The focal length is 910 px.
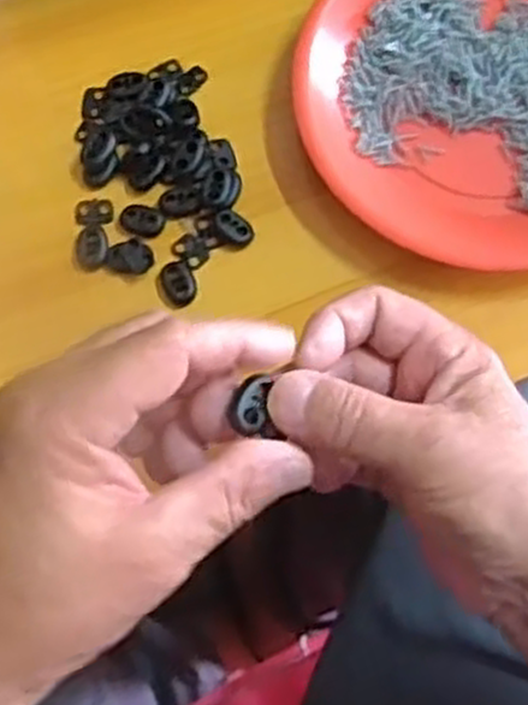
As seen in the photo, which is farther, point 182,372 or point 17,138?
point 17,138

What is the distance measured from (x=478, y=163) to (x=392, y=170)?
4.5cm

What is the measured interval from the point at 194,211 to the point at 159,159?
1.25 inches

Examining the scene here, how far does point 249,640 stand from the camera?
0.85 m

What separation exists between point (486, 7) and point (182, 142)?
0.588ft

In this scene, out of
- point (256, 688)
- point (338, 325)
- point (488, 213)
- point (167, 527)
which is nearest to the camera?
point (167, 527)

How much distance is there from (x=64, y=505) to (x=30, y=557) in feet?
0.05

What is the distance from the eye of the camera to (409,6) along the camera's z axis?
1.499 ft

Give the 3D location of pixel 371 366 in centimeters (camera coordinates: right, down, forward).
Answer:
(4.2, 0.5, 35.4)

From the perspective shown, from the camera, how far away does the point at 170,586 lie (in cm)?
30.4

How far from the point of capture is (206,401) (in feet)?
1.09

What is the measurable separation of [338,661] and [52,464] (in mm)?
274

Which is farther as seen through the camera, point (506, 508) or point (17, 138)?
point (17, 138)

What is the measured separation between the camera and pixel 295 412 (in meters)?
0.32

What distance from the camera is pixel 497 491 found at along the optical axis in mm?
303

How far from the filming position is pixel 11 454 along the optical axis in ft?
0.95

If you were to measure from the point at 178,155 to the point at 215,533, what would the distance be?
0.22 metres

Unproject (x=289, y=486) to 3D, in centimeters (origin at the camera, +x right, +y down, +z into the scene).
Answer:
(1.0, 4.3, 31.5)

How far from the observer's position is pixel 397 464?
308 millimetres

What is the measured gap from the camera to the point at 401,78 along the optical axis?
455mm

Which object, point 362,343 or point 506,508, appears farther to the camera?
point 362,343

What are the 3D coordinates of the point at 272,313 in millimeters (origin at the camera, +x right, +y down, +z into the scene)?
(5, -20, 451)

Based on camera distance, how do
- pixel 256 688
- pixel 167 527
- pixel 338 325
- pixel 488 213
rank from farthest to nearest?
1. pixel 256 688
2. pixel 488 213
3. pixel 338 325
4. pixel 167 527
